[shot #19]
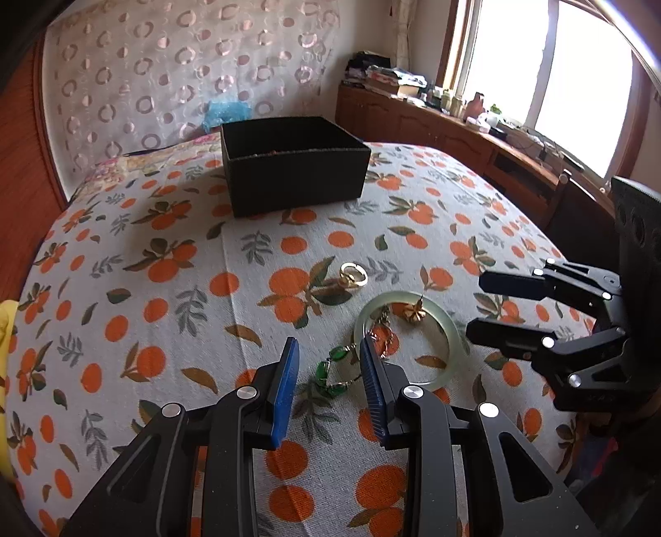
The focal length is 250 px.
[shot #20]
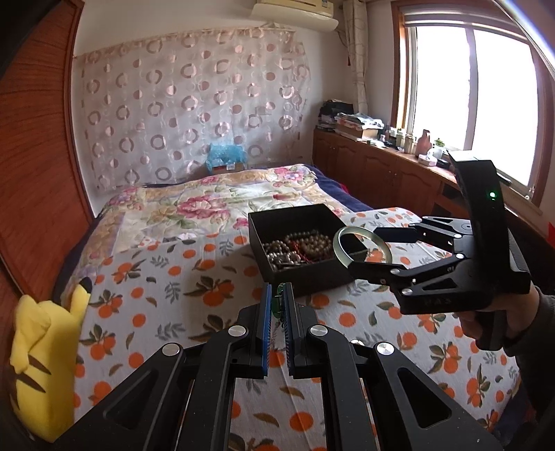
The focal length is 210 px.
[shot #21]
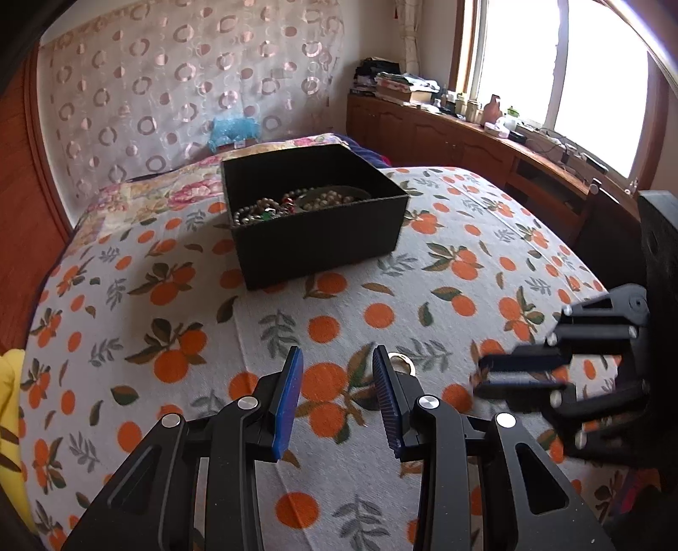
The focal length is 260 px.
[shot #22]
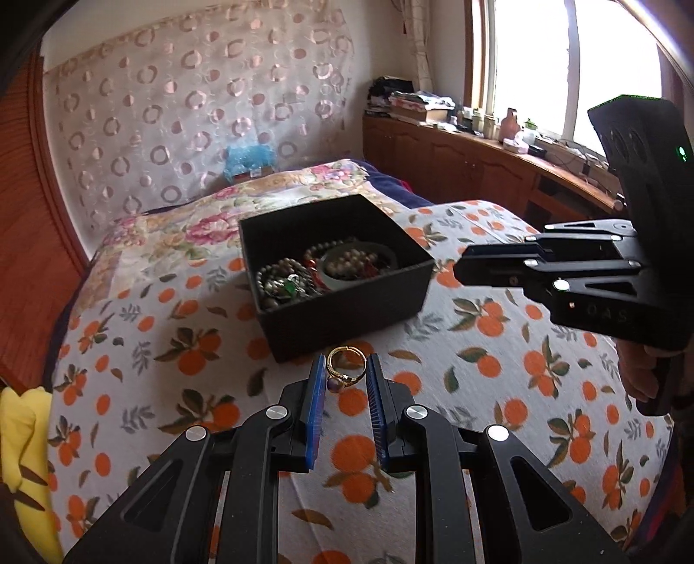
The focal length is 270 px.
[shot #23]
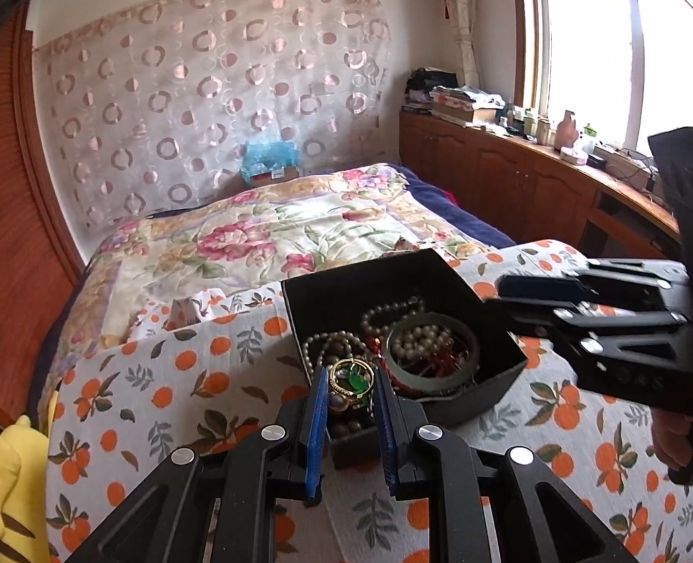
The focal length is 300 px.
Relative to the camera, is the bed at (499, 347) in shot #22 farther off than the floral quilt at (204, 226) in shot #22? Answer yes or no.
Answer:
No.
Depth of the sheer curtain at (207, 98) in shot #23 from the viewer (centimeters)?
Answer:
143.1 cm.
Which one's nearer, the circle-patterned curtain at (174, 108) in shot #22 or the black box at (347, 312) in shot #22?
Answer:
The black box.
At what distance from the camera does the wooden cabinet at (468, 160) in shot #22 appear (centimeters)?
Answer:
125.0 cm.
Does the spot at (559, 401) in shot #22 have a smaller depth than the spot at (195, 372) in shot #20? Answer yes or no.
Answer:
No.
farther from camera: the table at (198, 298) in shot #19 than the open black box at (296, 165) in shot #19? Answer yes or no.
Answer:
No.
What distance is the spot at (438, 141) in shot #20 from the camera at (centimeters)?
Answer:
116.5 cm.
